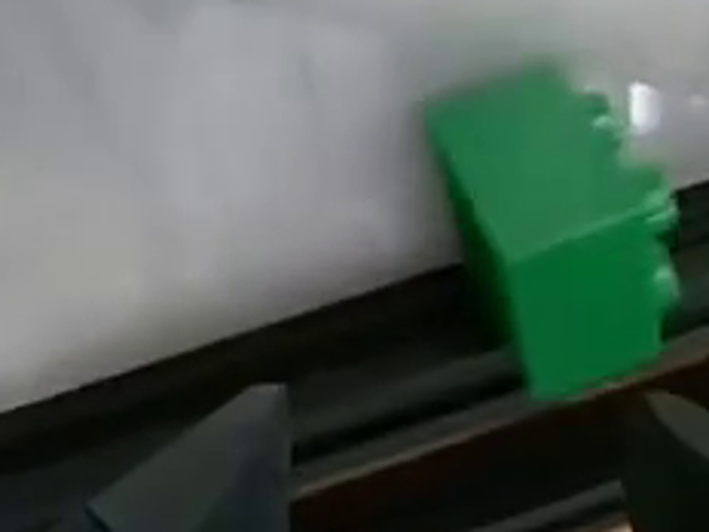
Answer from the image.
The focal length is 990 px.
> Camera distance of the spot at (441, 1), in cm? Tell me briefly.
The spot at (441, 1) is at a depth of 12.7 cm.
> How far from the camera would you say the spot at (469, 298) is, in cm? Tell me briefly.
In this image, the depth of the spot at (469, 298) is roughly 15.8 cm.
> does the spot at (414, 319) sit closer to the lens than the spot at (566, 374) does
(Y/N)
N
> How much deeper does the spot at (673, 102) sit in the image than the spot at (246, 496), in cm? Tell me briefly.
In this image, the spot at (673, 102) is behind the spot at (246, 496) by roughly 6.7 cm.
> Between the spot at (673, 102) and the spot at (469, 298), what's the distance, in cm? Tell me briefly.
The spot at (469, 298) lies at a distance from the spot at (673, 102) of about 4.3 cm.
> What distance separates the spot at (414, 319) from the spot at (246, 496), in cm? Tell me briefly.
A string stretched from the spot at (414, 319) to the spot at (246, 496) would measure 8.0 cm.
